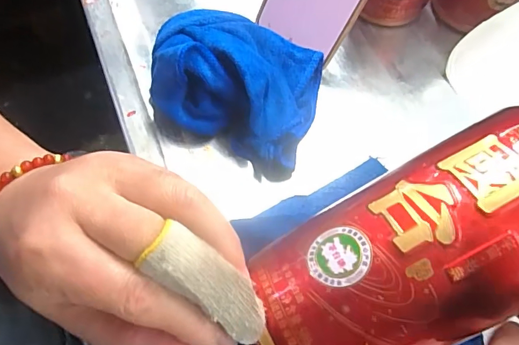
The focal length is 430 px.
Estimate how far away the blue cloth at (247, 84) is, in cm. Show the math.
Edge pixels: (152, 47), (312, 123)
True size ≈ 13.4 cm
Size in the image = sqrt((312 - 152)^2 + (123 - 47)^2) = 177 px
Distance = focal length * true size / size in the image = 430 * 13.4 / 177 = 32.6 cm
